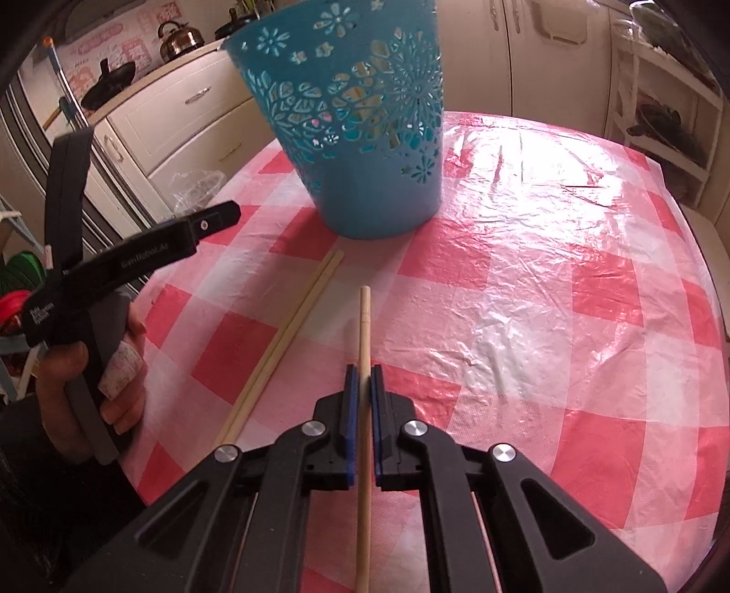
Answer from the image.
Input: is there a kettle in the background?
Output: Yes, there is.
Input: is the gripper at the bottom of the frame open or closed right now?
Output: It's closed, with its jaws pinched around a thin stick.
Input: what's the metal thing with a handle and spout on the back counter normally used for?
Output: Boiling water.
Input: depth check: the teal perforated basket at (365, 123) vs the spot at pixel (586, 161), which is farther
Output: the spot at pixel (586, 161)
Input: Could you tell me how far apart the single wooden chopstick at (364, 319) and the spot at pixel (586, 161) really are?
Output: 28.1 centimeters
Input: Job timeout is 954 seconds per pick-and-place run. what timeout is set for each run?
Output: The timeout is 954 seconds per run.
